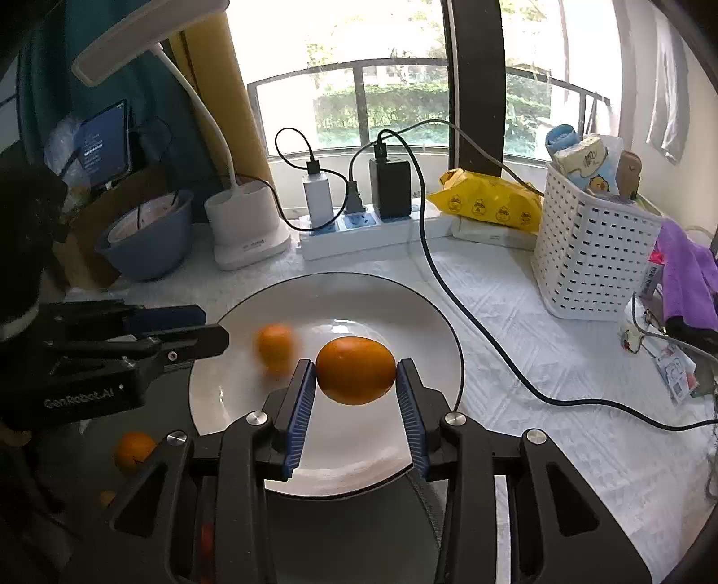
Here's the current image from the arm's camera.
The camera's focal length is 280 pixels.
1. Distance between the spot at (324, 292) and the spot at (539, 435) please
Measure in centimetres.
19.2 centimetres.
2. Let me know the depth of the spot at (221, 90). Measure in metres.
0.244 metres.
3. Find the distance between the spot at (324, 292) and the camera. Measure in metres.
0.229 metres.
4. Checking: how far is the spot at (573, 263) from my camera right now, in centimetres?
16.5 centimetres.
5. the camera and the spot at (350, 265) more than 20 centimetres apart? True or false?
True.
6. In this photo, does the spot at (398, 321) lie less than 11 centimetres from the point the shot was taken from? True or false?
False.
